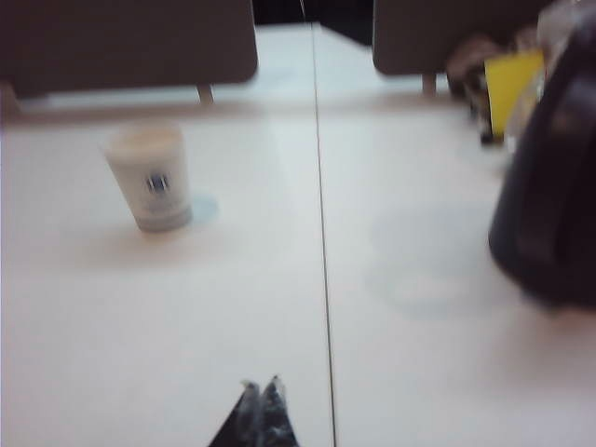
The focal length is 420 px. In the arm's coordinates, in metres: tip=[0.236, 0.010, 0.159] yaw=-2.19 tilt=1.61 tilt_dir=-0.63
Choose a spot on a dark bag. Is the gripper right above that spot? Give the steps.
Dark bag: at (548, 186)
Where the gripper would land: below the image
Gap right in the image ~ 0.156 m
Gap up in the image ~ 0.179 m
Image right, in the arm's axes = (cos(yaw), sin(yaw)) = (cos(-2.19), sin(-2.19)) = (-0.580, -0.814)
Image up, in the arm's axes = (-sin(yaw), cos(yaw)) = (0.814, -0.580)
Move = gap right * image right + gap up * image up = 0.156 * (-0.580, -0.814) + 0.179 * (0.814, -0.580) = (0.055, -0.231) m
New position = tip + move = (0.236, 0.010) + (0.055, -0.231) = (0.291, -0.221) m
Distance to move = sqrt(0.055**2 + (-0.231)**2) = 0.237 m
Lined up (within 0.02 m)? 0.237 >= 0.02, so no
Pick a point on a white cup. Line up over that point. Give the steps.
White cup: at (150, 177)
Where the gripper would land: below the image
Gap right in the image ~ -0.133 m
Gap up in the image ~ 0.275 m
Image right, in the arm's axes = (cos(yaw), sin(yaw)) = (cos(-2.19), sin(-2.19)) = (-0.580, -0.814)
Image up, in the arm's axes = (-sin(yaw), cos(yaw)) = (0.814, -0.580)
Move = gap right * image right + gap up * image up = -0.133 * (-0.580, -0.814) + 0.275 * (0.814, -0.580) = (0.301, -0.051) m
New position = tip + move = (0.236, 0.010) + (0.301, -0.051) = (0.537, -0.041) m
Distance to move = sqrt(0.301**2 + (-0.051)**2) = 0.305 m
Lined up to begin with (within 0.02 m)? 0.305 >= 0.02, so no
